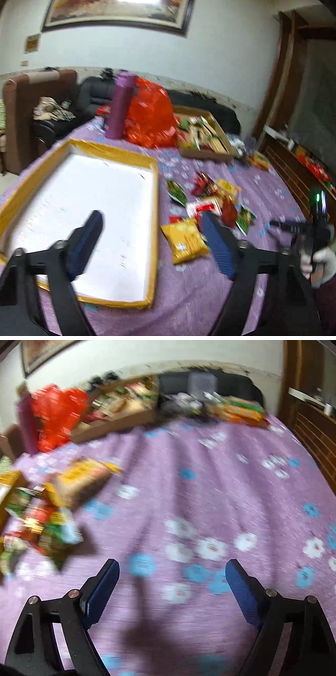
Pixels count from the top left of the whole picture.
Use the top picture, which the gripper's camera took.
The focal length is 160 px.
- the yellow packet at (183, 239) depth from viewpoint (cm): 22.9
- measured distance the purple flask at (121, 106) to the armchair at (30, 108) (cm): 110.3
- farther object (the armchair at (30, 108) | the spot at pixel (72, 249)): armchair at (30, 108)
- Euclidean distance the spot at pixel (72, 249) to the spot at pixel (36, 129) (cm): 141.2
- measured depth of the purple flask at (121, 106) (cm): 44.6
